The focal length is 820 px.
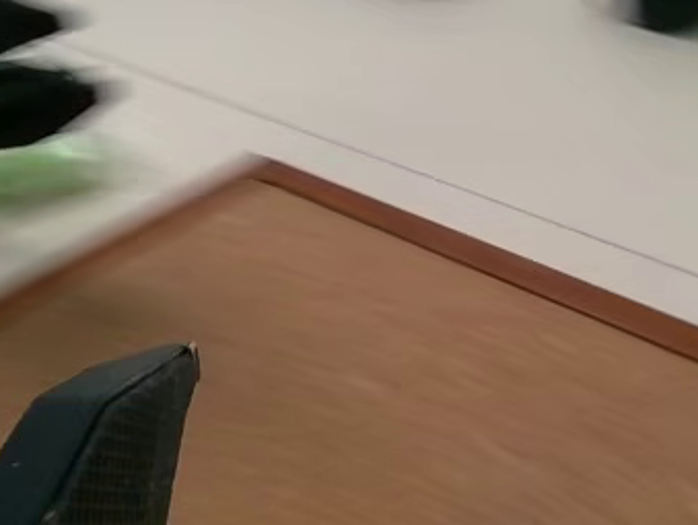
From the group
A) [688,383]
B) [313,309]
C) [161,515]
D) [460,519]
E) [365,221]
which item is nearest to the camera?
[161,515]

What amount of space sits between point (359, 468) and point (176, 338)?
0.098 m

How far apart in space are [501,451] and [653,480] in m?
0.047

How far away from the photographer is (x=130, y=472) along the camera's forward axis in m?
0.078

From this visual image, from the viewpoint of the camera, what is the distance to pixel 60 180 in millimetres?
427

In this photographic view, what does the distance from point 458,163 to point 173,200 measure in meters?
0.153

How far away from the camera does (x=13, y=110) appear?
29.2 cm

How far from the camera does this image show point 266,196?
404 mm

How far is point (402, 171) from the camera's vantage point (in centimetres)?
44.0

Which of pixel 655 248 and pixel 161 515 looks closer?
pixel 161 515

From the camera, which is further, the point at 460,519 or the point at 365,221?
the point at 365,221

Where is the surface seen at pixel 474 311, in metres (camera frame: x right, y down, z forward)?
(0.049, 0.020, 0.317)

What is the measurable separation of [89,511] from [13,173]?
1.265 ft

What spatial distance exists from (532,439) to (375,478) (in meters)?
0.053

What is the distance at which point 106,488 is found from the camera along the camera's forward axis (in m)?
0.072

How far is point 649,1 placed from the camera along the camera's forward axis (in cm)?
58.1

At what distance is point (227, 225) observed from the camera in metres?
0.383

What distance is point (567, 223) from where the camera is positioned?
38.9cm

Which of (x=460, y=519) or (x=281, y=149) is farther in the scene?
(x=281, y=149)

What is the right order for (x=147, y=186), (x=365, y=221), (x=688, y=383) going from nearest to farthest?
(x=688, y=383) → (x=365, y=221) → (x=147, y=186)

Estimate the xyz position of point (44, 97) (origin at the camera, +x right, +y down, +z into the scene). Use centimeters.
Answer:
(-10.9, -5.9, 29.9)

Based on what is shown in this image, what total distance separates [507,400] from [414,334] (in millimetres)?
48

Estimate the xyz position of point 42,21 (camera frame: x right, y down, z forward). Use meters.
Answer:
(-0.107, -0.084, 0.292)
